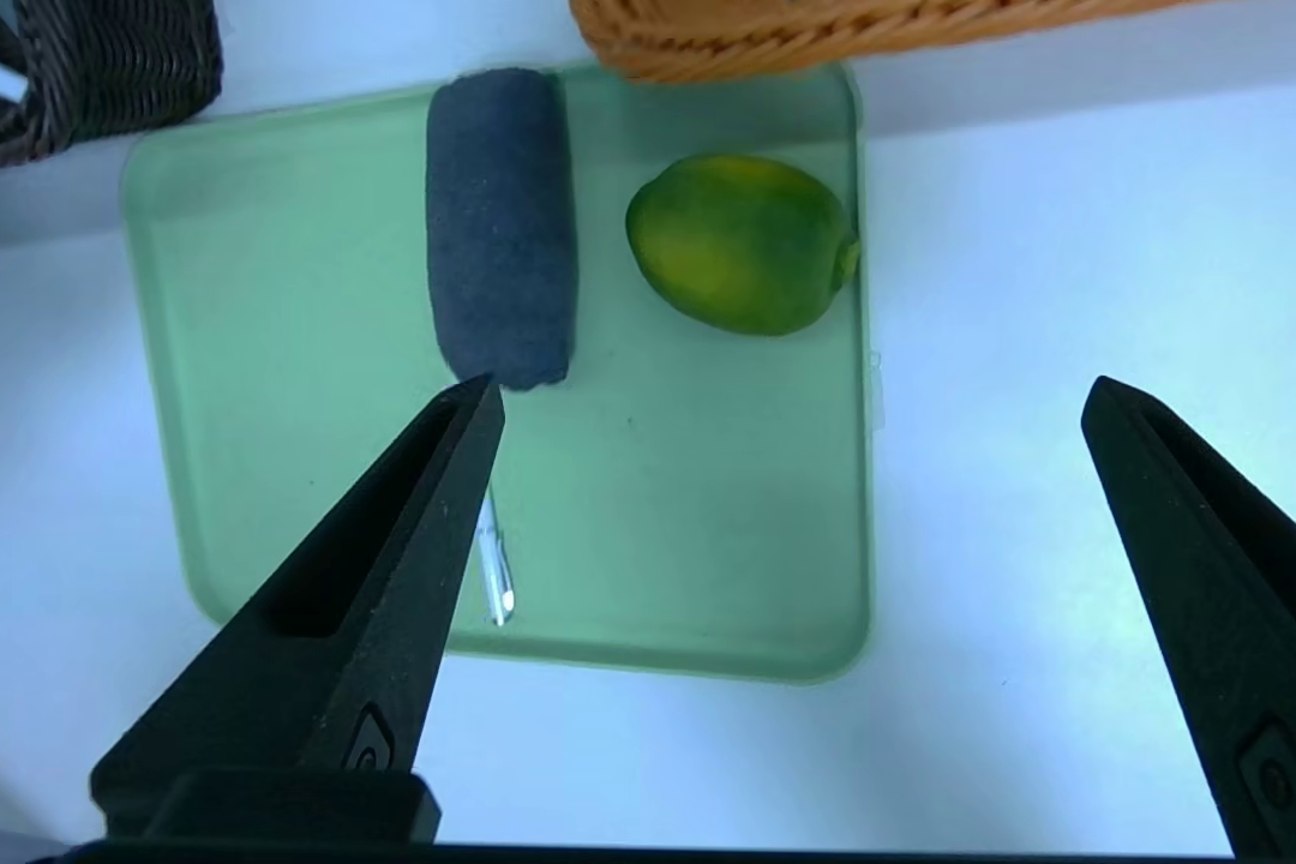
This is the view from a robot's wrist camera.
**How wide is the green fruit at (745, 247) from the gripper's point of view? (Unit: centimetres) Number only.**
8.2

